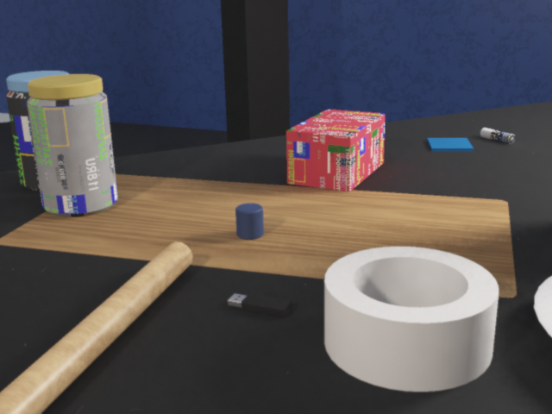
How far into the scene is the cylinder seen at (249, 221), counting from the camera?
25.2 inches
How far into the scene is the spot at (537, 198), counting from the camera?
29.1 inches
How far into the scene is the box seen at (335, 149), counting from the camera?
30.1 inches
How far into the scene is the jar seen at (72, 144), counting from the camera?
27.0 inches
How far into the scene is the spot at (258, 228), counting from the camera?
25.4 inches
